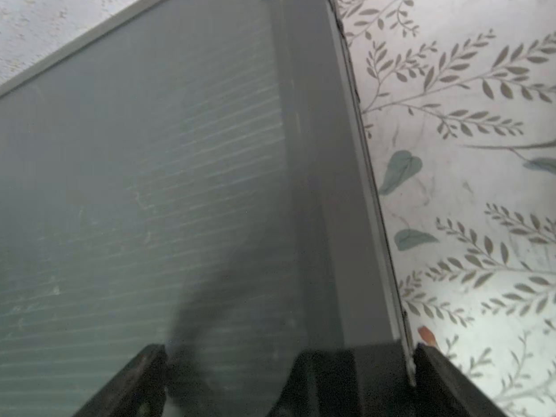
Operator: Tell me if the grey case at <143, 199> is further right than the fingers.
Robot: no
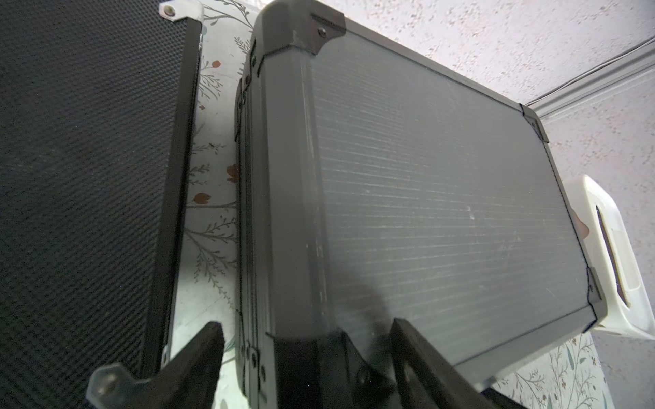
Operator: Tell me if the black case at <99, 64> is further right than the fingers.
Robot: no
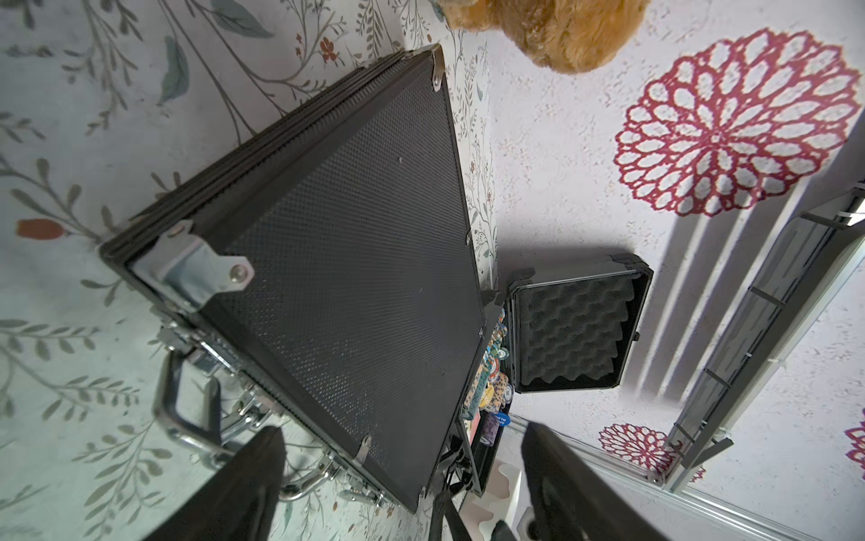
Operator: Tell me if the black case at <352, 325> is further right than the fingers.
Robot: no
